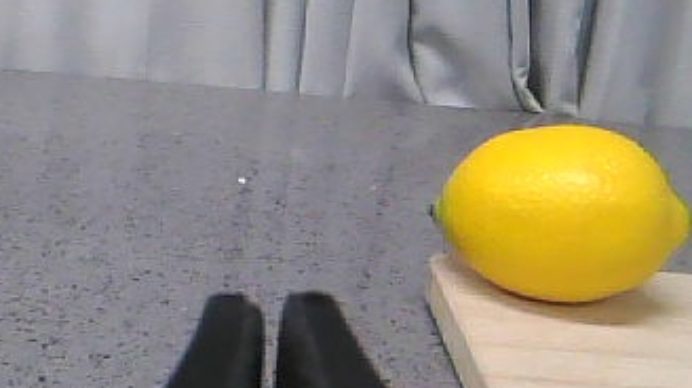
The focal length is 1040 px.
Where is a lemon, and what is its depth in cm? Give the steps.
Pixel: (562, 209)
Edge pixels: (484, 277), (642, 150)
Size in the image = √((642 - 484)² + (277 - 150)²) = 203 px
Real size ≈ 7.5 cm
Distance = focal length · real size / size in the image = 1040 · 7.5 / 203 = 38.4 cm
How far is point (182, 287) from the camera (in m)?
0.426
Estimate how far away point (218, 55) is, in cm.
75.0
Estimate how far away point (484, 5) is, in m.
0.736
